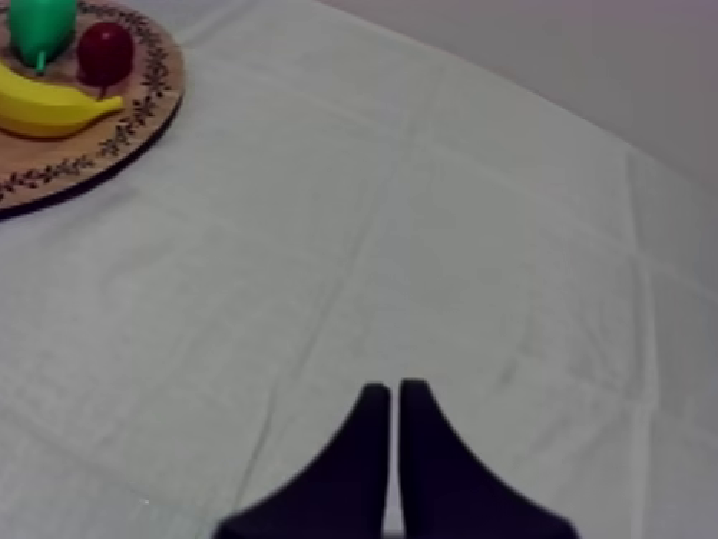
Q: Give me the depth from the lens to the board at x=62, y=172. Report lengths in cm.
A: 36.4
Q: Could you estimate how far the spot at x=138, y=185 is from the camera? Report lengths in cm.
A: 38.0
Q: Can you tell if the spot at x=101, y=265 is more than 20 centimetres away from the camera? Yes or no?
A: Yes.
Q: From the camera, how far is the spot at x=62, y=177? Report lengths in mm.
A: 361
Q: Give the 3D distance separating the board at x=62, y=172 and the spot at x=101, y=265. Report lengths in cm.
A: 9.5
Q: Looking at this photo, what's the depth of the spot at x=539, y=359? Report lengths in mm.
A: 336
